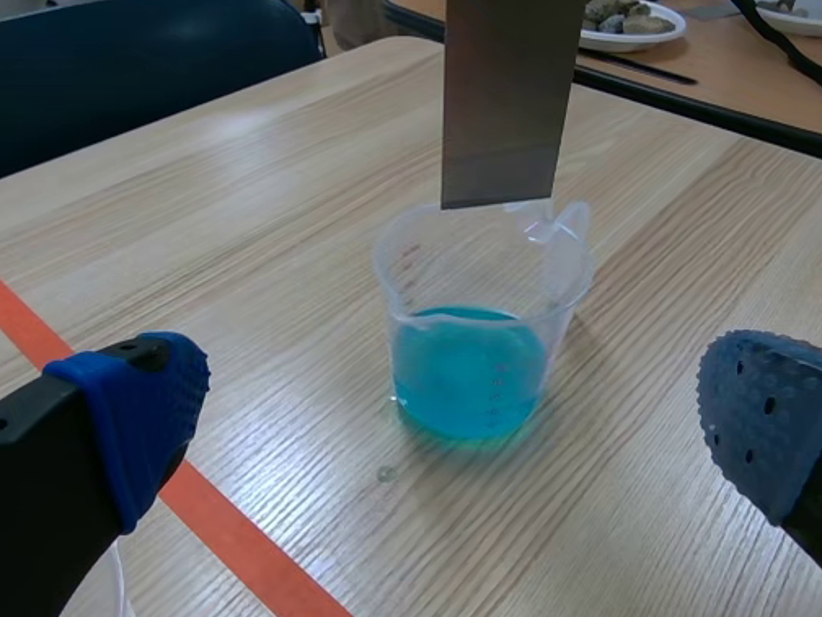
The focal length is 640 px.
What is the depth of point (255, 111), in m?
0.59
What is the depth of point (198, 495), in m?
0.29
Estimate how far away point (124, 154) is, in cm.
52.6
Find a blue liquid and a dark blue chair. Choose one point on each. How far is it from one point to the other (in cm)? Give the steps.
Blue liquid: at (472, 374), depth: about 27.6 cm
Dark blue chair: at (74, 84), depth: about 55.9 cm
Difference in the image plane: about 39.7 cm
Depth difference = 55.9 - 27.6 = 28.3 cm
Straight-line distance = sqrt(difference in the image plane^2 + depth difference^2) = sqrt(39.7^2 + 28.3^2) = 48.8 cm
